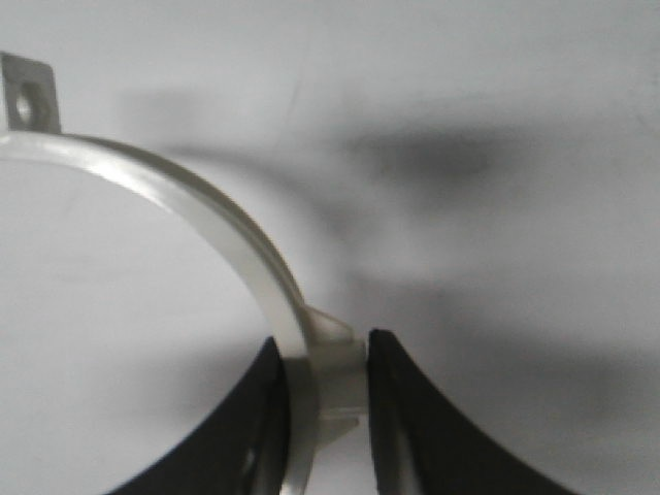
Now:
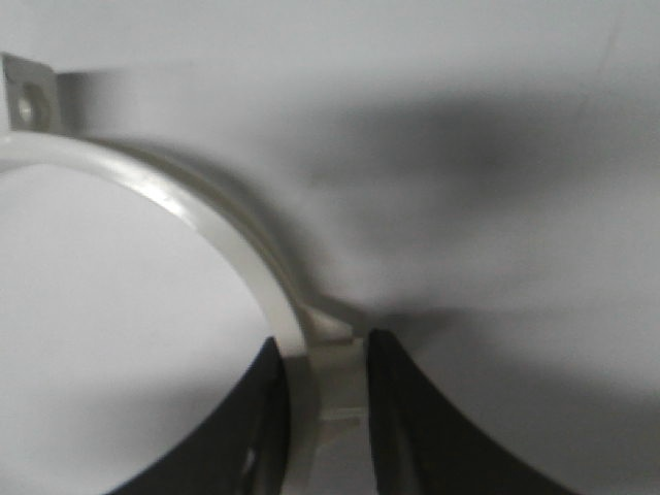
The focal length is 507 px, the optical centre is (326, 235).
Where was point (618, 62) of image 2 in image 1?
[303, 111]
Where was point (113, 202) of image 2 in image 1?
out of view
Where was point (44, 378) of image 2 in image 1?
out of view
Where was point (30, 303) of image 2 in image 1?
out of view
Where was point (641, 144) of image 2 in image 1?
[323, 173]
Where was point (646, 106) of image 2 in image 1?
[325, 145]
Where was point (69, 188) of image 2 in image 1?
out of view
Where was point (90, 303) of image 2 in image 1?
out of view
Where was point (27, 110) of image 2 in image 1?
moved
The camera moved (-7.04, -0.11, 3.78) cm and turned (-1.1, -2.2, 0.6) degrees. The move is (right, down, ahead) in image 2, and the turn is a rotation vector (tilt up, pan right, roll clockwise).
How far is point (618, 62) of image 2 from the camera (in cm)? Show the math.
Same point in image 1: (303, 111)
Lens distortion: small
Without the rotation = (303, 111) rotated by (1.1, 2.2, -0.6) degrees = (321, 101)
Disparity in x = 321 - 618 = -297 px
Pixels from centre = 321 - 326 = -5 px
Depth = (focal length · move right - pixels from centre · move ahead) / disparity = (507 · (-7.04) - (-5) · 3.78) / (-297) = (-3569.28 - (-18.9)) / (-297) = -3550.38 / (-297) = 12.0 cm
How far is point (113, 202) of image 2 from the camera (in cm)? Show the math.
Same point in image 1: out of view, so can't triangulate
Estimated depth ≈ 12.6 cm
